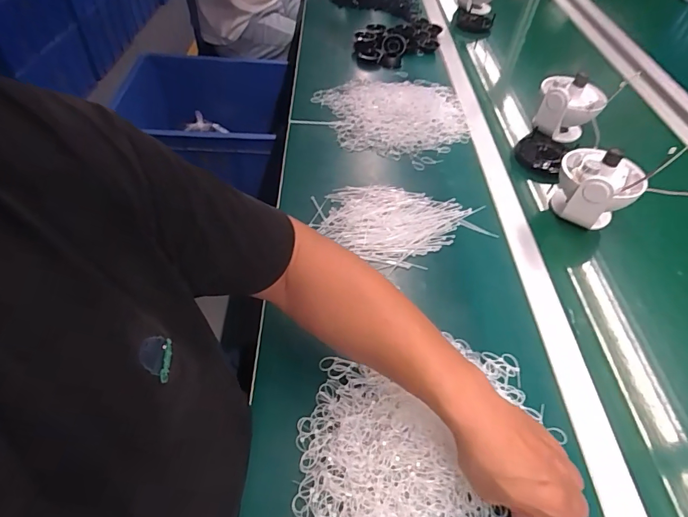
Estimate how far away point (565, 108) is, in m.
0.772
